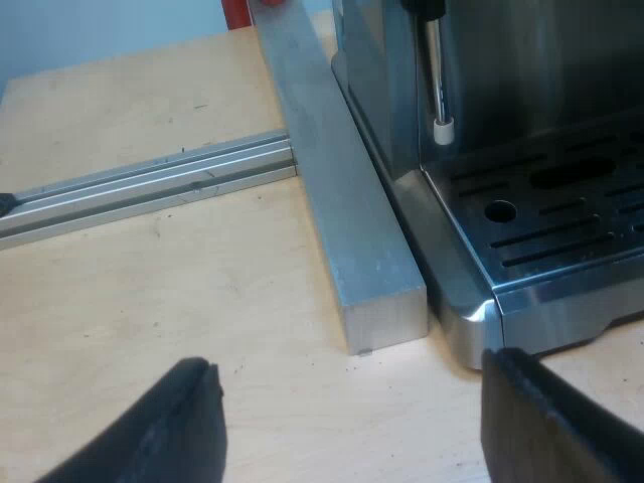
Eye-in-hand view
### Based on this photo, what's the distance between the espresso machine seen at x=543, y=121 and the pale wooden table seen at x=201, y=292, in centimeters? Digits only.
26.2

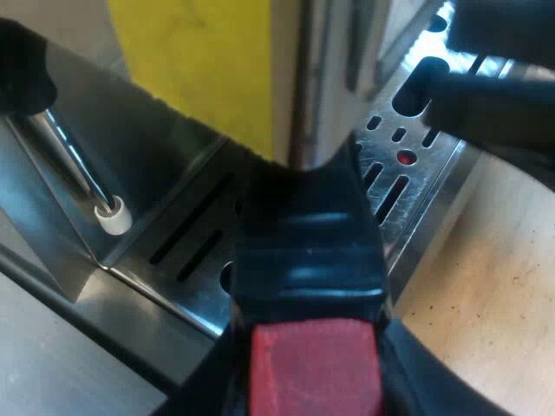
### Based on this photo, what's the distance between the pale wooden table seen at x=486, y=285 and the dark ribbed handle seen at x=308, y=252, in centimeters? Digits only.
26.2

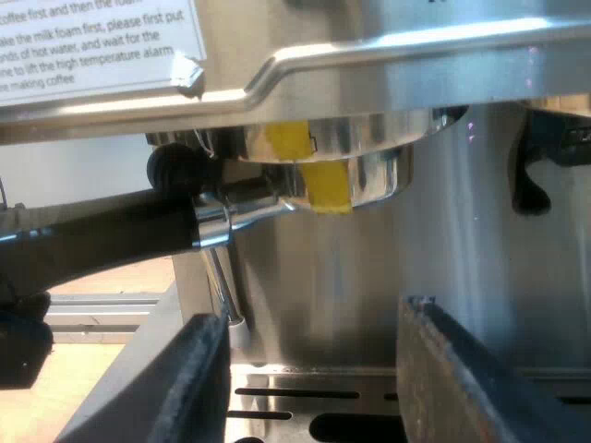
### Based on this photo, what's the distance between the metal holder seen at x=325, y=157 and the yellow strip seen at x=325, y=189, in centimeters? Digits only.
3.4

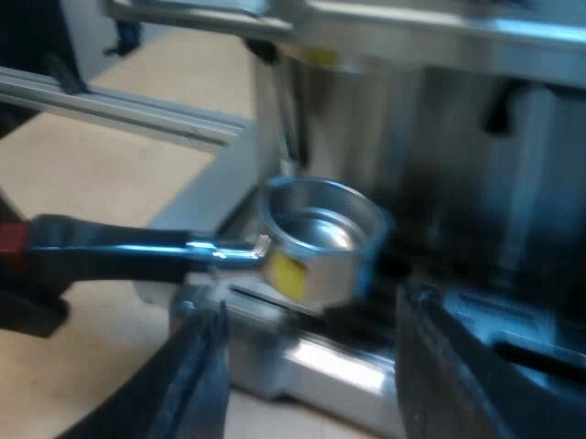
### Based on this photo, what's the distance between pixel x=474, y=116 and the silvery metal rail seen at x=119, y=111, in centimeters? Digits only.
41.6

